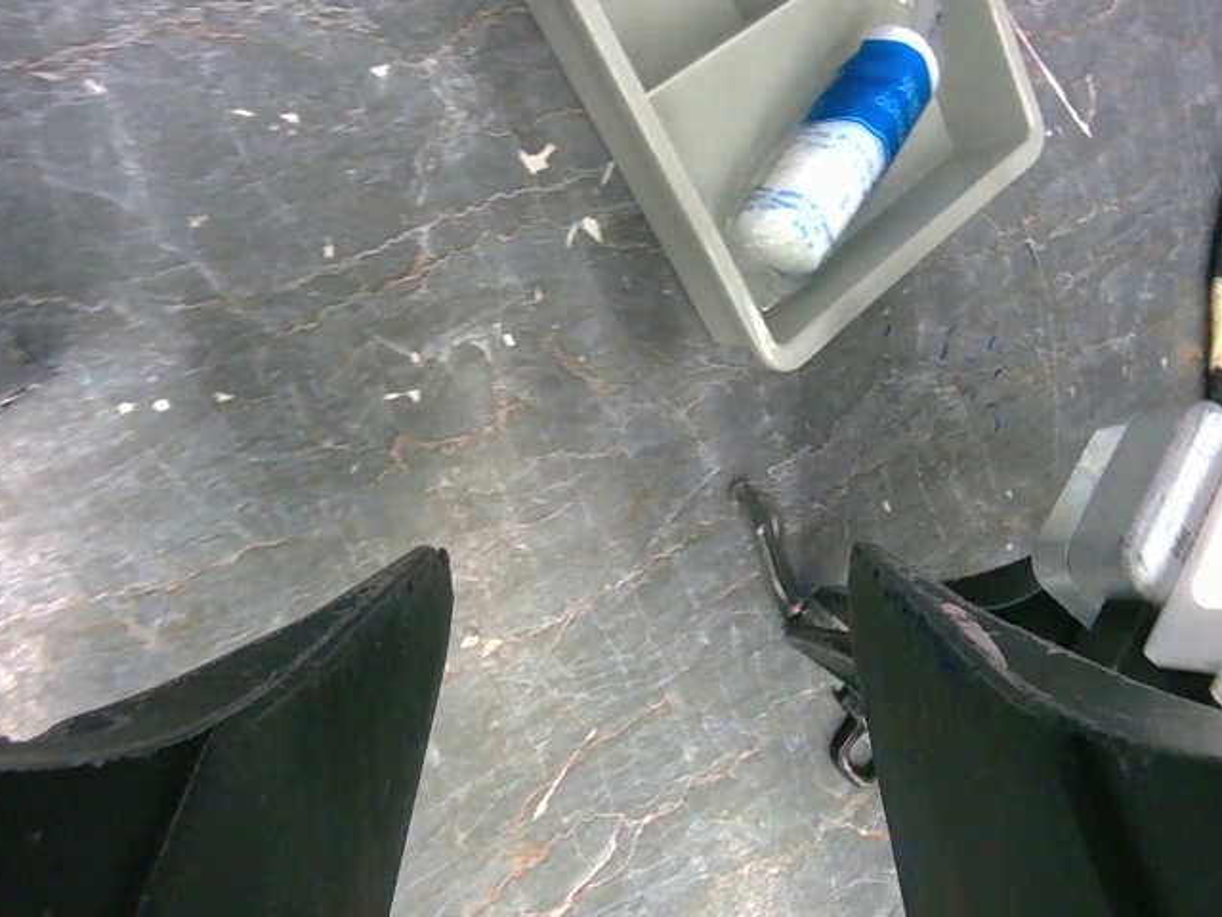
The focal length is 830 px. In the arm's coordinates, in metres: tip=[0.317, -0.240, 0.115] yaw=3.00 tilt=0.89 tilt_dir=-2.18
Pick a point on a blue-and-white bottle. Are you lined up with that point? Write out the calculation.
Blue-and-white bottle: pixel (802, 205)
Going straight down, the gripper lands at: (474, 491)
Error right in the image ~ 0.090 m
Error up in the image ~ 0.083 m
Image right, in the arm's axes = (cos(yaw), sin(yaw)) = (cos(3.00), sin(3.00)) = (-0.990, 0.141)
Image up, in the arm's axes = (-sin(yaw), cos(yaw)) = (-0.141, -0.990)
Move = error right * image right + error up * image up = 0.090 * (-0.990, 0.141) + 0.083 * (-0.141, -0.990) = (-0.101, -0.069) m
Target = tip + move = (0.317, -0.240) + (-0.101, -0.069) = (0.216, -0.309) m
Length of the move = sqrt((-0.101)**2 + (-0.069)**2) = 0.122 m
Lined up (within 0.02 m)? 0.122 >= 0.02, so no
